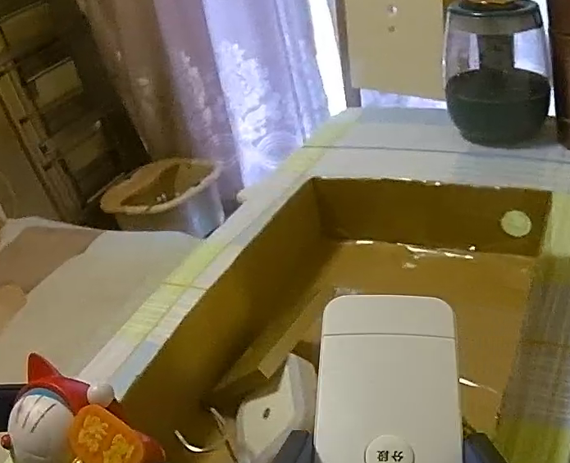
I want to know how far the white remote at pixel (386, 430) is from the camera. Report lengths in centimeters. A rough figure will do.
13cm
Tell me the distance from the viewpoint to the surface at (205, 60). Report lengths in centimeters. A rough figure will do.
198cm
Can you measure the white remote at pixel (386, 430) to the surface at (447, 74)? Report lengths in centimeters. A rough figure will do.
63cm
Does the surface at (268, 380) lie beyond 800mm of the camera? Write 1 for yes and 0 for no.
0
